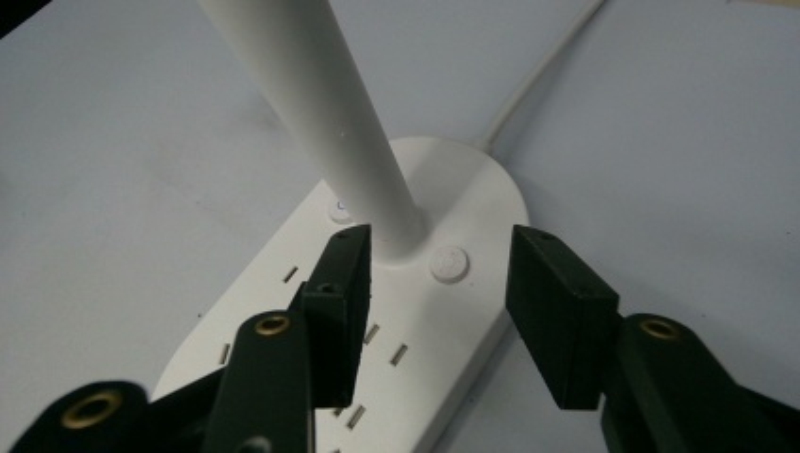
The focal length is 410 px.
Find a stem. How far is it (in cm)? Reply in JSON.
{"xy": [321, 114], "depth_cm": 9.4}
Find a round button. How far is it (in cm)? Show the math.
Pixel: (450, 263)
Endpoints: (429, 265), (468, 265)
Apparent span = 468 - 429 = 39 px
Physical span ≈ 1.4 cm
Distance from the camera = focal length · physical span / apparent span = 410 · 1.4 / 39 = 14.7 cm
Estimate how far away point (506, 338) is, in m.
0.160
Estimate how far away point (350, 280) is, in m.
0.076
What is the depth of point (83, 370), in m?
0.206
